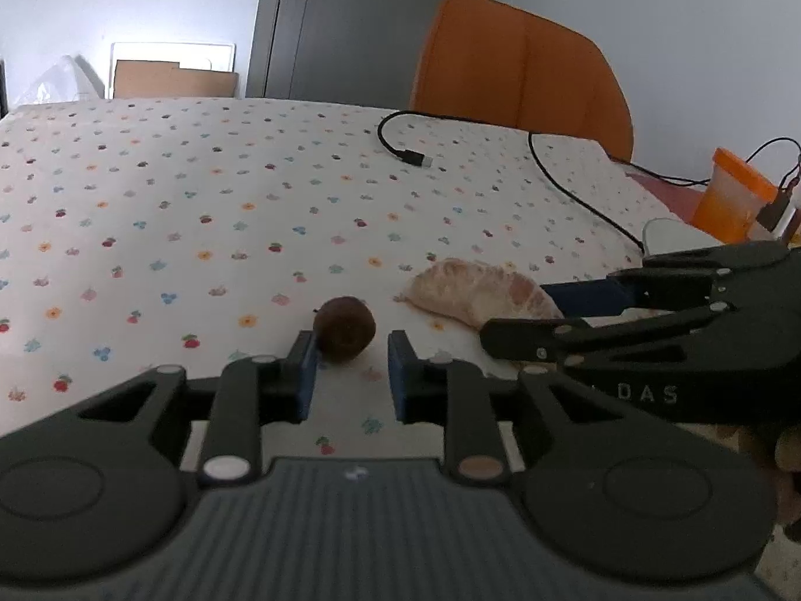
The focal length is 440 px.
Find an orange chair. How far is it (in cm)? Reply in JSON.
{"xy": [522, 65], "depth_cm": 67.7}
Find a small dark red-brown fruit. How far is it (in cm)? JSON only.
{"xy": [343, 329], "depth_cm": 16.3}
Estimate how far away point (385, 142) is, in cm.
36.1
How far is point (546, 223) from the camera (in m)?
0.32
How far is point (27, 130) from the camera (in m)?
0.27
